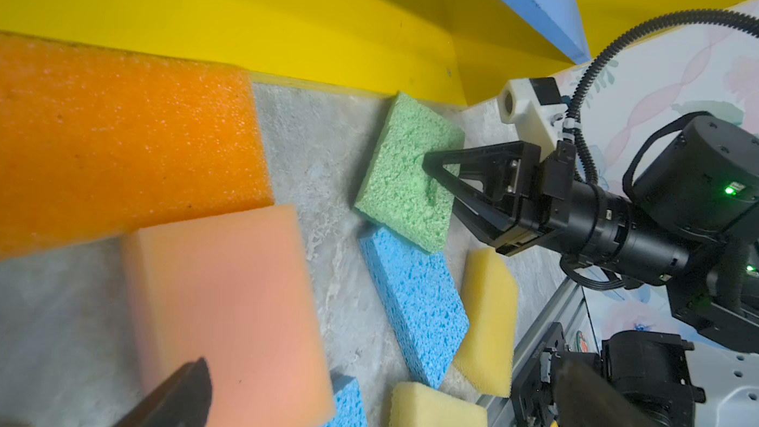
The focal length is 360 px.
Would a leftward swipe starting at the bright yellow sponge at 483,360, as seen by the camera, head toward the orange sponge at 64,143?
yes
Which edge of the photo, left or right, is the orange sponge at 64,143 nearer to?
left
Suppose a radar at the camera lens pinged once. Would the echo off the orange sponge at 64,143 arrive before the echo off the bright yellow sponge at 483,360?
yes
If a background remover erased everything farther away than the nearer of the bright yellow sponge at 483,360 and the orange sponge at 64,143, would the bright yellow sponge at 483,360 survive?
no
